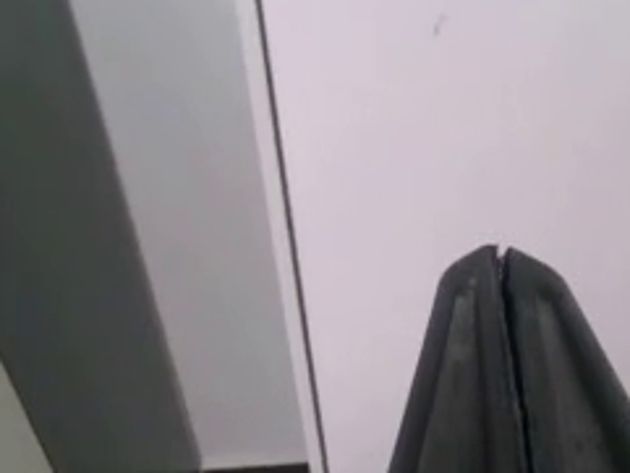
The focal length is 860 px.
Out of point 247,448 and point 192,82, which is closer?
point 192,82

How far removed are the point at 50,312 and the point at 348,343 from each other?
0.23 m

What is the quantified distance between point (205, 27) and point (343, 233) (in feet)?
1.03

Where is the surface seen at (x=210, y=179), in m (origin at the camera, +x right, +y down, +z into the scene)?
(-0.094, -0.052, 0.833)

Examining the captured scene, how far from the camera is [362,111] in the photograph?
45.4cm

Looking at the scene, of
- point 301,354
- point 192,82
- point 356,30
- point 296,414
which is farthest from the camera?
point 296,414

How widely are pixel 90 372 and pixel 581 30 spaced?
47.0 cm

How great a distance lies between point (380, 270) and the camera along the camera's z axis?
51.9 cm

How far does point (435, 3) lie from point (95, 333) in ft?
1.43

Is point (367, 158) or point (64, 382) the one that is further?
point (64, 382)

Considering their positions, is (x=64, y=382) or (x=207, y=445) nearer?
(x=64, y=382)

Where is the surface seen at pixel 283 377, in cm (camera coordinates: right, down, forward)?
(-3.4, 16.1, 99.1)

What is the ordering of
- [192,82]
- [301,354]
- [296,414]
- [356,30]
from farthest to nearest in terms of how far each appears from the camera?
[296,414], [192,82], [301,354], [356,30]

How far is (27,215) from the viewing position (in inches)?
24.22

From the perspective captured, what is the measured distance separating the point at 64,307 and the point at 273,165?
27.4 cm

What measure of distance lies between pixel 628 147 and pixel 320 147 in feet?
0.56

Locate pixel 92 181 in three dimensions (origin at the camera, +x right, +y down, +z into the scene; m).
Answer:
(-0.180, -0.044, 0.754)

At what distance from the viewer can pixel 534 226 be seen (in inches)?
19.62

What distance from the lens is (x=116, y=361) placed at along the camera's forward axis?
782 millimetres

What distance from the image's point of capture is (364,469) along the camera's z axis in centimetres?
63.3

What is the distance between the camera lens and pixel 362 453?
624 millimetres

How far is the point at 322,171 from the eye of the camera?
0.48 m

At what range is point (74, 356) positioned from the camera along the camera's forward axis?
681mm
